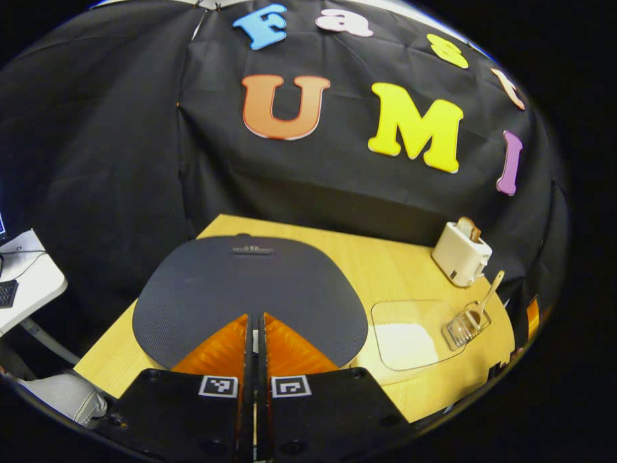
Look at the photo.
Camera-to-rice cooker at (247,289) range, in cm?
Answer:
17.6
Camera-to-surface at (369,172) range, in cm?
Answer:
66.2
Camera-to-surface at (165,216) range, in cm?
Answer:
77.6
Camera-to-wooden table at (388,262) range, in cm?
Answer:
64.4
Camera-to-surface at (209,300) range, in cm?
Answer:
15.4
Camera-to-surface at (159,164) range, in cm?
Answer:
66.1
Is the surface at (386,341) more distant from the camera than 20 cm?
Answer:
Yes
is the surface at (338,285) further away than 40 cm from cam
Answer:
No
